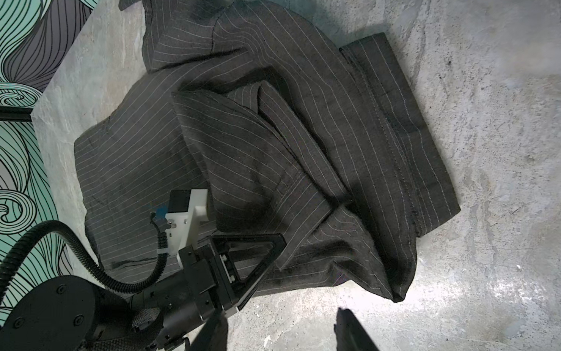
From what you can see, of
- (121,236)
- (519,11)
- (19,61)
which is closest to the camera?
(519,11)

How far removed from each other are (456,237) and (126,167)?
21.53 inches

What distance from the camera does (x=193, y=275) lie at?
0.756 feet

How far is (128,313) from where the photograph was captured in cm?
21.7

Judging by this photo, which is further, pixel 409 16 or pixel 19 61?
pixel 19 61

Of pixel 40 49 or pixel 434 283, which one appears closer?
pixel 434 283

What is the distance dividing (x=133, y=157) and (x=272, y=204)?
333mm

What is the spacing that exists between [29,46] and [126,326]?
0.672 meters

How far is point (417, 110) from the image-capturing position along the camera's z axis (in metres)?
0.231

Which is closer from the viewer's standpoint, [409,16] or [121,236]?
[409,16]

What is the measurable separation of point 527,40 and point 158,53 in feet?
1.346

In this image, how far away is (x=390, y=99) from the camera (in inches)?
9.16

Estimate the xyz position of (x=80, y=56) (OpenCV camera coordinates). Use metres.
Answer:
(-0.432, -0.240, 0.550)

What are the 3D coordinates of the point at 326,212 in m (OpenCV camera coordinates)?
(0.049, 0.037, 0.272)

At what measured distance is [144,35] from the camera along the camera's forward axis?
42.4 centimetres

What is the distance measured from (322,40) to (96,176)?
0.567 meters

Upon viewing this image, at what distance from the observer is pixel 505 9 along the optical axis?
200mm

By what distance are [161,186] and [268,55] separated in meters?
0.296

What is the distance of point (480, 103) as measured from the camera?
21.5 cm

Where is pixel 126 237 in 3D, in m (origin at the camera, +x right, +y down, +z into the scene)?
(-0.320, 0.120, 0.526)

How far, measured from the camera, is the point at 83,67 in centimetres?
55.0

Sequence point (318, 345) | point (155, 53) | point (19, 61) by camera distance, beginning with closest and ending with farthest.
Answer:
point (318, 345) → point (155, 53) → point (19, 61)

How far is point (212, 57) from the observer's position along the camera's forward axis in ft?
1.122
